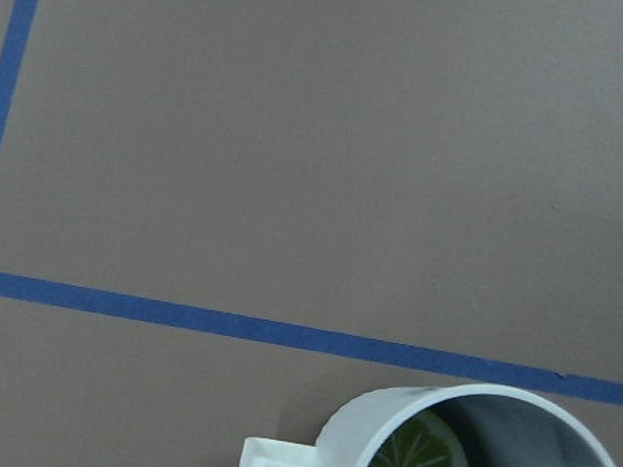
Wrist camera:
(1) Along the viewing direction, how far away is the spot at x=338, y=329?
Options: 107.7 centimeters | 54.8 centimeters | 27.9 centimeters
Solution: 27.9 centimeters
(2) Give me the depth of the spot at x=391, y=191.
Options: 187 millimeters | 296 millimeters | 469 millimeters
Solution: 296 millimeters
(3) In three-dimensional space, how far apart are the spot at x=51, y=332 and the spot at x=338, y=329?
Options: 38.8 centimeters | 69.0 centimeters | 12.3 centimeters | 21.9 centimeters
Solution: 12.3 centimeters
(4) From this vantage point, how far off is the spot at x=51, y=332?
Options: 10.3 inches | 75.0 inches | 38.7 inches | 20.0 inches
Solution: 10.3 inches
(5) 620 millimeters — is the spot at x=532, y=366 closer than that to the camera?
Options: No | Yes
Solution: Yes
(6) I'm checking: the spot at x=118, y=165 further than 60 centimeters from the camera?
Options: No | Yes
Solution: No
